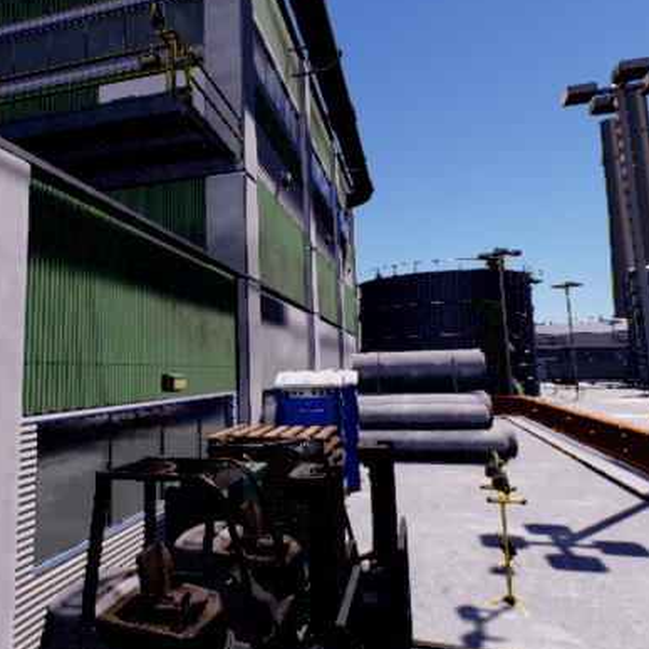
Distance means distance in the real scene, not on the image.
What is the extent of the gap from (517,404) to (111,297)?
98.1 ft

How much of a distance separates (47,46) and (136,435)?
12.2 m

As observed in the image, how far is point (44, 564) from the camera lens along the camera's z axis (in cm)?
531

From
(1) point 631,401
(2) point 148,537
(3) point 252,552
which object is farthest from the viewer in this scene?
(1) point 631,401

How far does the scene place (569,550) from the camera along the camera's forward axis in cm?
951

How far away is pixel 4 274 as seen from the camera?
4467 millimetres

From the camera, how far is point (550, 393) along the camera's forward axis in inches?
2487

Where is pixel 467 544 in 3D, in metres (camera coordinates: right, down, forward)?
(2.36, 3.72, 9.76)

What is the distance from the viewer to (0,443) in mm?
4384

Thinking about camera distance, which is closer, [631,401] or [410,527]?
[410,527]

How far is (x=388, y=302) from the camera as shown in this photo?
182 feet

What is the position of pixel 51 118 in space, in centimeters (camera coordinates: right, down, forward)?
(-518, -391, 941)

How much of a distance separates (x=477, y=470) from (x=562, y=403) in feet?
111

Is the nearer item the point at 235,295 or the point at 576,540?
the point at 576,540

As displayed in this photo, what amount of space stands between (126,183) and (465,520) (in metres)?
10.5

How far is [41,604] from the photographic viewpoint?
5.16 meters

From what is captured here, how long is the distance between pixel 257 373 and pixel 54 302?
22.9ft

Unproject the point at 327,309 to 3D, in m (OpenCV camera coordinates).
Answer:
(0.03, -0.73, 24.44)

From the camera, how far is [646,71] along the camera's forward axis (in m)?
13.5

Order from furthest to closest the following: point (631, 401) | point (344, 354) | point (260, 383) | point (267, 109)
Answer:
point (631, 401)
point (344, 354)
point (267, 109)
point (260, 383)

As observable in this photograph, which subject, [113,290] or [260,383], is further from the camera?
[260,383]

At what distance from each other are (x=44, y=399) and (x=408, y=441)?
46.8 ft

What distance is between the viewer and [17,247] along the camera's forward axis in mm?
4641
